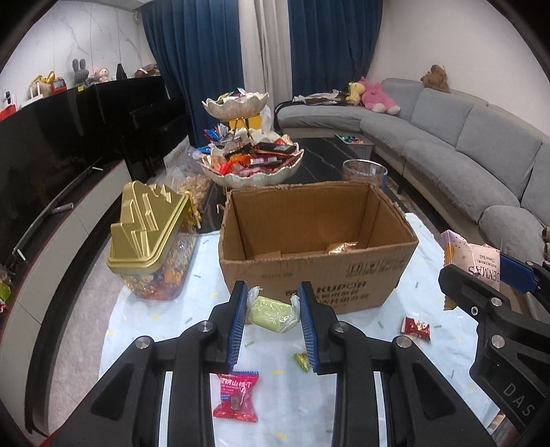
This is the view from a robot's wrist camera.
The camera's distance to the point at (206, 194) is greater than its distance to the point at (421, 235) by 193 millimeters.
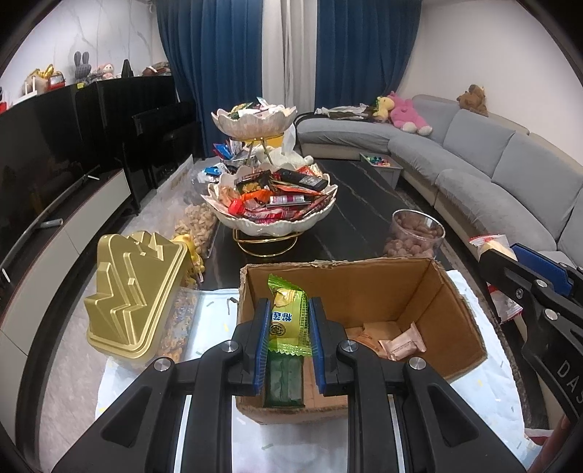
The camera's distance to the point at (261, 199) is greater than its distance to the open brown cardboard box at (364, 287) by 162 millimeters.
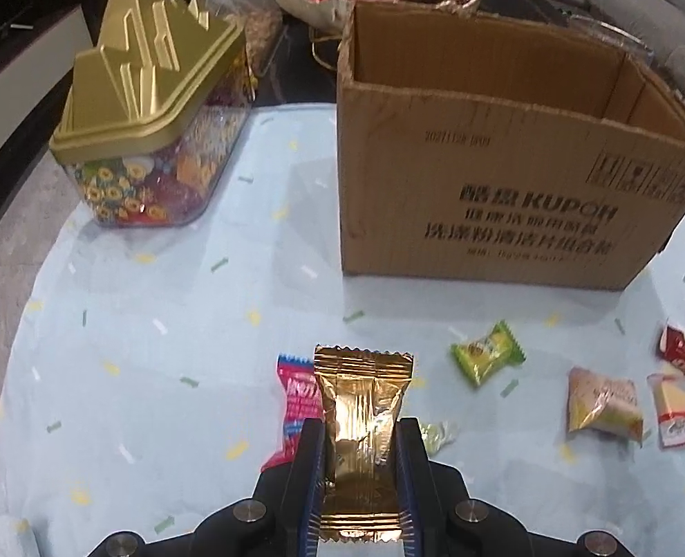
The camera's distance to the beige snack pouch at (603, 414) is greater than its distance to the gold foil packet at (362, 414) by 95 millimeters.
